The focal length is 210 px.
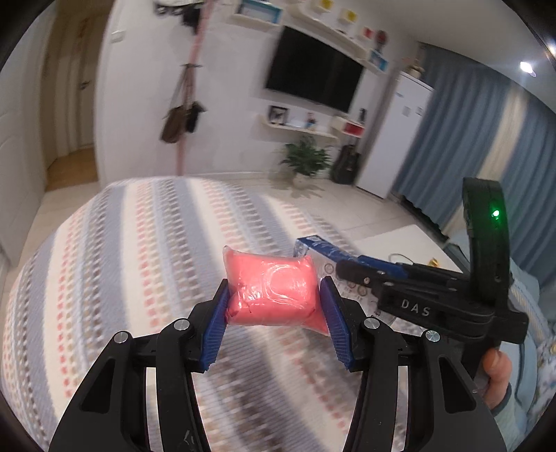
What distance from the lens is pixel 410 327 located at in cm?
26.2

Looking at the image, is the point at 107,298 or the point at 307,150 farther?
the point at 307,150

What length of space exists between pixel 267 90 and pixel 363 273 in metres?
1.89

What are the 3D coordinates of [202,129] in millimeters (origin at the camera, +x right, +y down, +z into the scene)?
(-629, -831, 1538)

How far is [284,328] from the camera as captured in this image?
0.23 meters

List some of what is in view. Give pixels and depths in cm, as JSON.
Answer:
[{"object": "carton", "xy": [323, 249], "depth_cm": 21.5}, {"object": "striped bed cover", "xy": [139, 243], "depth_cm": 24.5}, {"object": "white fridge", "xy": [400, 139], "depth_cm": 217.8}, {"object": "tiled floor", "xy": [330, 209], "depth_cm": 207.5}, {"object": "potted plant", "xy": [306, 160], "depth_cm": 197.0}, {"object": "coat stand", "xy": [188, 104], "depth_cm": 113.4}]

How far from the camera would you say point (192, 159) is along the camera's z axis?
167.4 centimetres

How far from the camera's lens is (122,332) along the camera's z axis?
6.1 cm

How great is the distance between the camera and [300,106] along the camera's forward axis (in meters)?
1.83

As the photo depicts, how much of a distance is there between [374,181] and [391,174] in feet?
0.86

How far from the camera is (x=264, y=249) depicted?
30.9cm

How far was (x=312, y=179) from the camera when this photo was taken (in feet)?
8.24

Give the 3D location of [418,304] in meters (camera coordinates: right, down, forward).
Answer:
(0.086, 0.045, 0.106)

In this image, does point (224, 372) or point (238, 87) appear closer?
point (224, 372)

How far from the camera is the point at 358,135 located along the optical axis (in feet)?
7.41

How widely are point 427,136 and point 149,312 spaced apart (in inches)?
124.88

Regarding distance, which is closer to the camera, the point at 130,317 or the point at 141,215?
the point at 130,317

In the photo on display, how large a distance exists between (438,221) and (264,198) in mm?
2852
